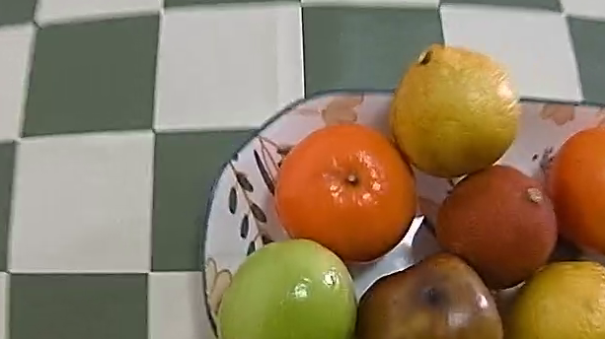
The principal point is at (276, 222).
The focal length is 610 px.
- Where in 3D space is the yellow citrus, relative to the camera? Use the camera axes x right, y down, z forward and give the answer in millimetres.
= (68, -49, 232)
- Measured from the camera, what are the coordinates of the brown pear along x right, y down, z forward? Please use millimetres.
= (55, 37, 222)
